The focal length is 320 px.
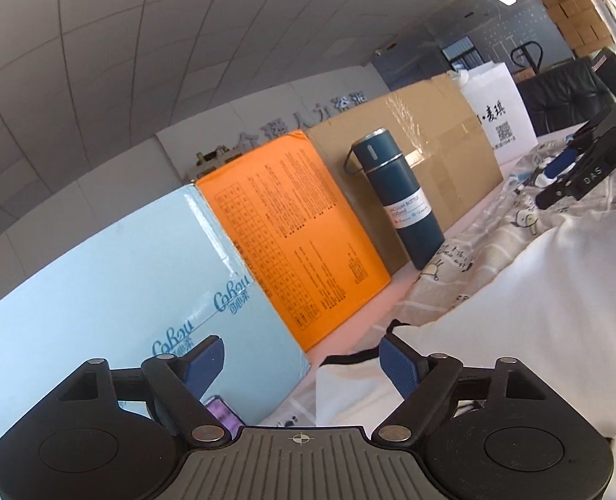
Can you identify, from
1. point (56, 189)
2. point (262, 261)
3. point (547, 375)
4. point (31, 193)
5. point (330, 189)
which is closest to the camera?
point (547, 375)

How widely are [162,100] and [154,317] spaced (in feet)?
11.597

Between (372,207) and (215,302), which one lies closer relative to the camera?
(215,302)

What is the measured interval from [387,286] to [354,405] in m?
0.285

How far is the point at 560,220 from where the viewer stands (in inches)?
12.03

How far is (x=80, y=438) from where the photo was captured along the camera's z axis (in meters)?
0.044

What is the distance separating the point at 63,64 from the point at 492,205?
2.557 m

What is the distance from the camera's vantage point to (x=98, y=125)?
2540mm

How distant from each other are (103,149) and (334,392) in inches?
154.58

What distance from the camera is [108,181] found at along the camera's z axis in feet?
10.966

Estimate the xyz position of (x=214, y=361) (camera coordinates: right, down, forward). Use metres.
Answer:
(-0.040, 0.048, 0.127)

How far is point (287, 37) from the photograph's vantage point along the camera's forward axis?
10.398ft

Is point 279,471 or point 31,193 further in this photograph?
point 31,193

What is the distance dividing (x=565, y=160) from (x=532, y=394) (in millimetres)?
367

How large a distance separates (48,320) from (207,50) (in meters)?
3.208

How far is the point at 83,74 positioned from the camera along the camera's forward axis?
1708mm

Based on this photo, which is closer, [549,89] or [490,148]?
[490,148]

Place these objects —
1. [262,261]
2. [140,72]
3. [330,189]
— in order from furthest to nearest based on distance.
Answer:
[140,72] → [330,189] → [262,261]

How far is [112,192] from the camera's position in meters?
3.347

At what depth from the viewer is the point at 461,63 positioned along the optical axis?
184.88 inches

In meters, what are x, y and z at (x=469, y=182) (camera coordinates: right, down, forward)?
(0.335, -0.142, 0.594)

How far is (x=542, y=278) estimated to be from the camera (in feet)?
0.827

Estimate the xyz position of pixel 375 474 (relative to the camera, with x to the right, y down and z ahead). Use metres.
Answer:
(0.012, 0.039, 0.045)
